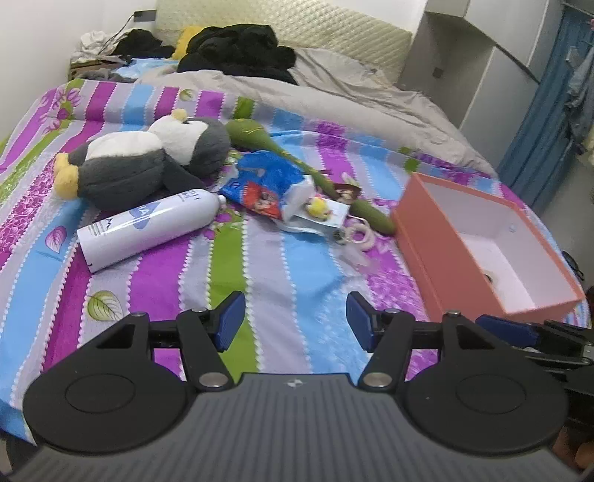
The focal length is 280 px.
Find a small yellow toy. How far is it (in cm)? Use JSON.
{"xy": [316, 206], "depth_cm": 41.6}
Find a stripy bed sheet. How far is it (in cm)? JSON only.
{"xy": [296, 281], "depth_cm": 36.0}
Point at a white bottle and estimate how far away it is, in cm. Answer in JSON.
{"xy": [120, 236], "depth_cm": 29.7}
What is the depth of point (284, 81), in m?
0.914
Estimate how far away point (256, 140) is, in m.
0.585
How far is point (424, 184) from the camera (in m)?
0.475
